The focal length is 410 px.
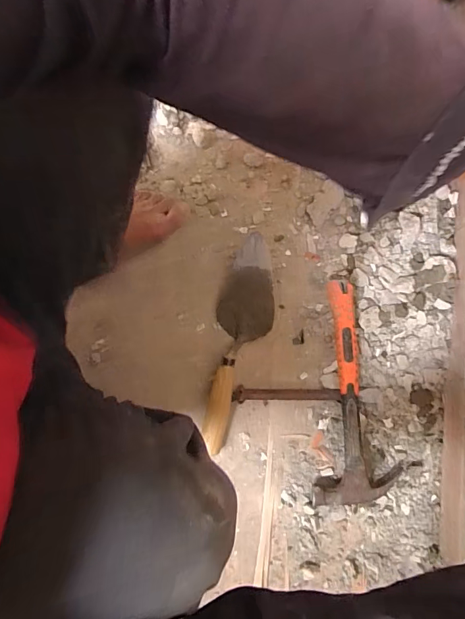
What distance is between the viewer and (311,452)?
0.583m

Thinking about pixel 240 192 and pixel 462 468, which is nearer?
pixel 462 468

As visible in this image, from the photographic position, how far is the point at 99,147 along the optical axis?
31.1 cm

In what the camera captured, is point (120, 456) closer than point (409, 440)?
Yes

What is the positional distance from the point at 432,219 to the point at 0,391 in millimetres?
616

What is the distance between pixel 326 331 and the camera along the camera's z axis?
2.012ft

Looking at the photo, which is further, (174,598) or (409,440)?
(409,440)

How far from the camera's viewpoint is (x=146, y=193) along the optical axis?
0.677 meters

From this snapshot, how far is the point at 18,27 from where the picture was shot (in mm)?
173

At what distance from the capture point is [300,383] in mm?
601

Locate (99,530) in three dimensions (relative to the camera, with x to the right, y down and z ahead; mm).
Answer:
(-69, 117, 222)

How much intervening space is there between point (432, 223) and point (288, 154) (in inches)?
19.14

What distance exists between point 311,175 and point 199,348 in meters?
0.329

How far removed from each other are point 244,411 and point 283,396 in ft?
0.211

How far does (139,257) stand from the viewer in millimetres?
664

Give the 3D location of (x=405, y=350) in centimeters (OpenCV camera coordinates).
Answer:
(26.2, 6.3, 58.8)

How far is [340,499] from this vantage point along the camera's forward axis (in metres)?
0.545

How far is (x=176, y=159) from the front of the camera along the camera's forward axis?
2.269 feet

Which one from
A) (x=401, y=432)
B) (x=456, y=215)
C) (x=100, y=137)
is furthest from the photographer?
(x=456, y=215)

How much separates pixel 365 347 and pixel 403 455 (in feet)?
0.541

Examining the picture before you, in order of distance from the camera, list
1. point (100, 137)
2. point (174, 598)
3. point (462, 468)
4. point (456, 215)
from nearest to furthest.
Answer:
point (174, 598), point (100, 137), point (462, 468), point (456, 215)

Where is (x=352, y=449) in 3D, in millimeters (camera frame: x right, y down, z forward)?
(169, 196, 551)

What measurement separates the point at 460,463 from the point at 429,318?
20.9 centimetres
